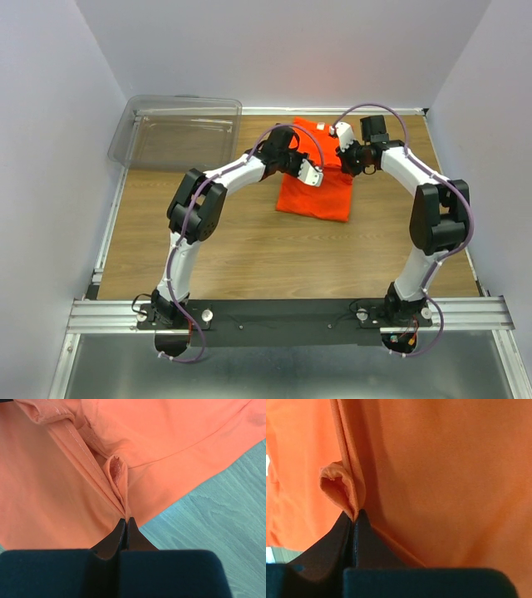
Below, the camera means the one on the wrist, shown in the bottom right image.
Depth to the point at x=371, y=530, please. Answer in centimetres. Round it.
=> Looks like 11 centimetres.
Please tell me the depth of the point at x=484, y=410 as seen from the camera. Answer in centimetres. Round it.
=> Close to 14 centimetres.
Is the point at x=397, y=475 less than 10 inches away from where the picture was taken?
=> Yes.
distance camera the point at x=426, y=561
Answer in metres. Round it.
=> Its depth is about 0.16 metres.
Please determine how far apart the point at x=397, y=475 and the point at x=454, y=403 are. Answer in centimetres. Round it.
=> approx 5 centimetres
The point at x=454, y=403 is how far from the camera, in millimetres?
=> It's about 147 millimetres away.
